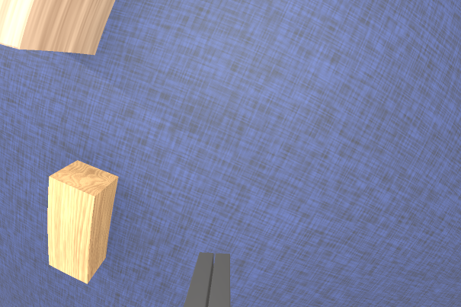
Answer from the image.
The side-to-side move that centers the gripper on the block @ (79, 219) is 10.0 centimeters to the left.
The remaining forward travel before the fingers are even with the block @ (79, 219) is 3.6 centimeters.
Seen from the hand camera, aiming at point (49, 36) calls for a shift up.
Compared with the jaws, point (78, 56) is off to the left.
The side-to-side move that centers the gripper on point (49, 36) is 9.1 centimeters to the left.
